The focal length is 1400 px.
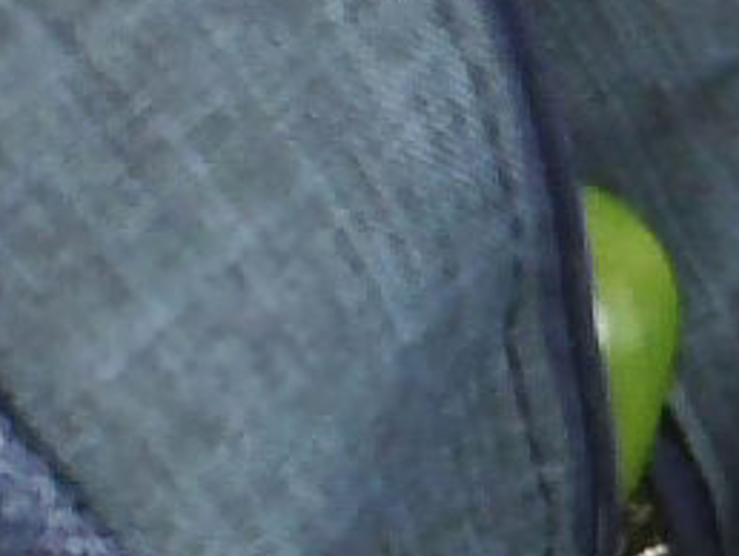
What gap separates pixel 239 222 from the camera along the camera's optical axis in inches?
3.73

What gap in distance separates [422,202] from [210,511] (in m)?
0.028

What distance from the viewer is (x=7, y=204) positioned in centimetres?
8.7

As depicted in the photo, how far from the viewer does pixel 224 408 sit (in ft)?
0.305

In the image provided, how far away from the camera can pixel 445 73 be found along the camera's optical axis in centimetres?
10.6

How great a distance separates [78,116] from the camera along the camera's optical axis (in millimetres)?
90

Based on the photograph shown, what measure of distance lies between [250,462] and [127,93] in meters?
0.026

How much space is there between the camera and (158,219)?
0.301 feet

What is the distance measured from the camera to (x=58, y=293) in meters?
0.088

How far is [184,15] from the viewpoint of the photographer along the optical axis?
0.311ft

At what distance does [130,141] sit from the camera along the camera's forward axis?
0.300ft

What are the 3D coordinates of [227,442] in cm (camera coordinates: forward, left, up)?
(9.3, 0.9, -1.1)

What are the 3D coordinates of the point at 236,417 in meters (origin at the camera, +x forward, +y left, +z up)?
(0.093, 0.009, -0.009)

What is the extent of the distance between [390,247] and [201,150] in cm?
1.6

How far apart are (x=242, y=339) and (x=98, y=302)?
0.010 m

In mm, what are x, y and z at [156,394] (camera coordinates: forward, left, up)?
(90, 14, -8)
